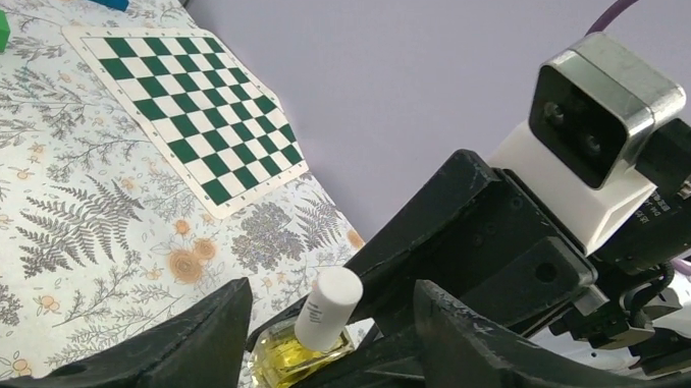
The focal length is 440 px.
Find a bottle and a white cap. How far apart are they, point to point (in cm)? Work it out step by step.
Bottle: pixel (305, 341), depth: about 15.7 cm
White cap: pixel (337, 290), depth: about 14.0 cm
Gap across the image: about 2.4 cm
Depth gap = 15.7 - 14.0 = 1.7 cm
Total distance = sqrt(gap across the image^2 + depth gap^2) = sqrt(2.4^2 + 1.7^2) = 2.9 cm
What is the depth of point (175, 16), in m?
0.790
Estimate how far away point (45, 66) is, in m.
0.529
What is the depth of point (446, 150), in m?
0.758
